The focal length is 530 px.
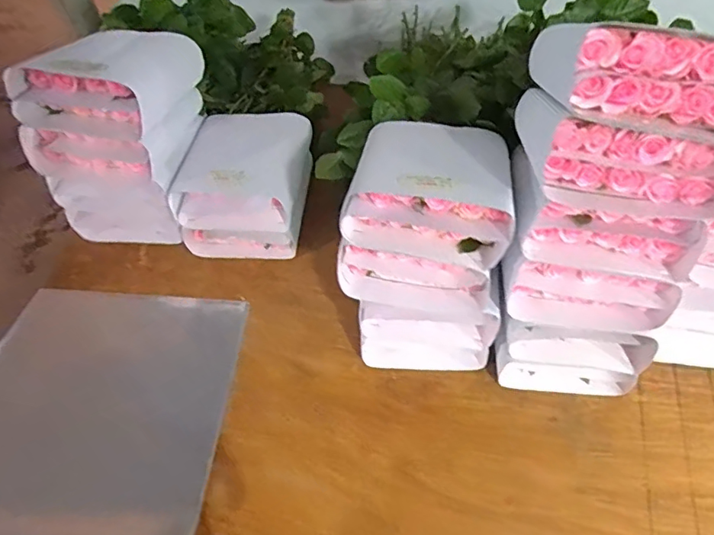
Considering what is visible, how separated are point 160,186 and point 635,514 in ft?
2.57

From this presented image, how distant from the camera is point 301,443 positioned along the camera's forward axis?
2.372ft

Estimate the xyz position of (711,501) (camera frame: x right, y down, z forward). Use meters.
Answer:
(0.438, 0.290, 0.649)

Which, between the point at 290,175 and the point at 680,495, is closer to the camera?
the point at 680,495

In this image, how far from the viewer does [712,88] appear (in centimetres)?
47.8

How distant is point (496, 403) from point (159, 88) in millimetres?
641

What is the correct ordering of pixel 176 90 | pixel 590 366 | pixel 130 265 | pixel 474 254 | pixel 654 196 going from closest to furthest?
pixel 654 196 < pixel 474 254 < pixel 590 366 < pixel 176 90 < pixel 130 265

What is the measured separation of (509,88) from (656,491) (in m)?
0.54

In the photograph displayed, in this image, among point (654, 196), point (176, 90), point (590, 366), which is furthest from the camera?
point (176, 90)

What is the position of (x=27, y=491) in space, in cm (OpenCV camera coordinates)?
(-47.0, 31.9, 74.9)

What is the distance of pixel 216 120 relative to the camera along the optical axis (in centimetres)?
84.9

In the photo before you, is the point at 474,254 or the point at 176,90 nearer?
the point at 474,254

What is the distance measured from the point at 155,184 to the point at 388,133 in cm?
36.0

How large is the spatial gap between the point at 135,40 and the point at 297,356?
0.51 metres

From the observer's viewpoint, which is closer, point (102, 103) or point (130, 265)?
point (102, 103)

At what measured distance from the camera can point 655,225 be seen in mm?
559

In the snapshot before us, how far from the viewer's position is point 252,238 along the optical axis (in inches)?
32.71

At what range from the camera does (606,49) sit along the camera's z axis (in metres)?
0.47

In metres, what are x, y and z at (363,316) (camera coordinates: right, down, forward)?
(0.008, 0.063, 0.675)

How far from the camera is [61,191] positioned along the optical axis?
76.2 cm

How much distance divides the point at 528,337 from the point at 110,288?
25.20 inches

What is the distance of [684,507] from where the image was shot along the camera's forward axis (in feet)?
2.12

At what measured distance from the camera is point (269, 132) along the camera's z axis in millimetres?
822
